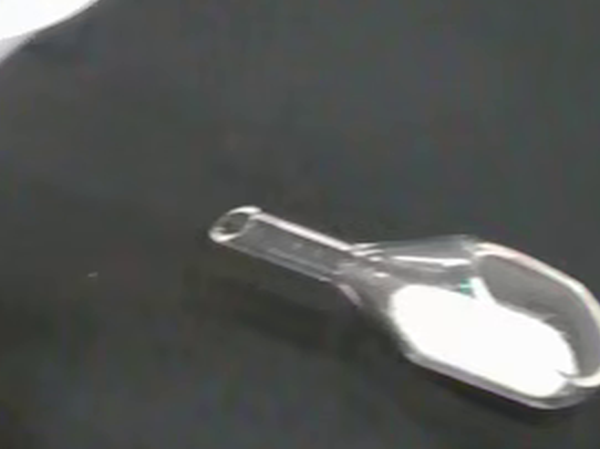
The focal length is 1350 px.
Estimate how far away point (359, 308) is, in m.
0.356
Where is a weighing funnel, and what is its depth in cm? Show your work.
Location: (463, 310)
Edges: (396, 344), (436, 238)
Span in the image = sqrt((436 - 396)**2 + (344 - 238)**2) = 113 px
True span ~ 2.9 cm
Depth = focal length * true span / span in the image = 1350 * 2.9 / 113 = 34.6 cm
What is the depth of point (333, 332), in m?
0.350
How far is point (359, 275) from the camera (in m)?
0.348
